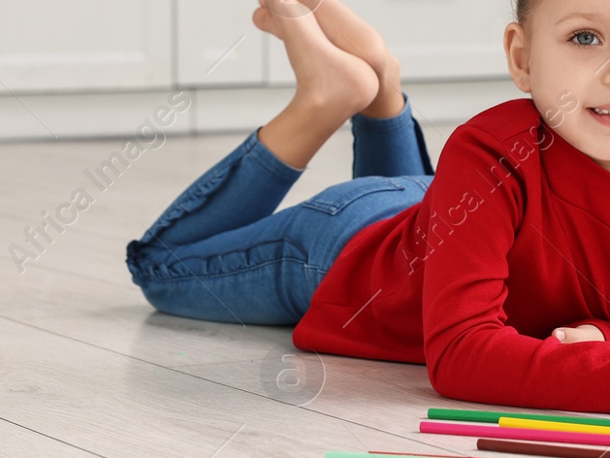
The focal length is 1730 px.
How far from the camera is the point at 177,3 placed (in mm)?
3638

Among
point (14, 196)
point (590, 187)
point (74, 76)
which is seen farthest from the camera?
point (74, 76)

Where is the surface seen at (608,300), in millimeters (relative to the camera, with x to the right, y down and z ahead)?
(218, 52, 1234)

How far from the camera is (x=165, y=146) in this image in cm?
344

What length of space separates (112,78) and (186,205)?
2.07 m

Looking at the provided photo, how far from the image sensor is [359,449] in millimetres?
1087

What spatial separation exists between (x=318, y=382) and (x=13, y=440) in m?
0.26

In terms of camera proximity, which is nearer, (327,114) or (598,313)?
(598,313)

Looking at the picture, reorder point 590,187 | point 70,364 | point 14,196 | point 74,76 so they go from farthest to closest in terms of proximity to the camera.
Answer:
point 74,76 > point 14,196 > point 70,364 > point 590,187

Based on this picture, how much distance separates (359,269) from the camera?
55.1 inches

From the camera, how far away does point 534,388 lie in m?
1.14

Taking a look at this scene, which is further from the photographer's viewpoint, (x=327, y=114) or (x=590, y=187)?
(x=327, y=114)

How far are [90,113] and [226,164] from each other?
2.12 m

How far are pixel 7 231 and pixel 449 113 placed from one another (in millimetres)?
1827

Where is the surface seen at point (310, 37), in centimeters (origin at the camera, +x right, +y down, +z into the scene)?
(1, -17, 150)

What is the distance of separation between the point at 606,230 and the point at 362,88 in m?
0.38

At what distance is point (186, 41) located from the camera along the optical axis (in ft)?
12.0

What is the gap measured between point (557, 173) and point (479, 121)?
0.21ft

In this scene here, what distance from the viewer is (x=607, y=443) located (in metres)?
1.05

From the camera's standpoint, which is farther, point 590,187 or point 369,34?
point 369,34

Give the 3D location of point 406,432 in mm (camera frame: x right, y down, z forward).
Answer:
(66, 132, 1125)

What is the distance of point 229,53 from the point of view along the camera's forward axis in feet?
12.1

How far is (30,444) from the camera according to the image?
1.13 metres
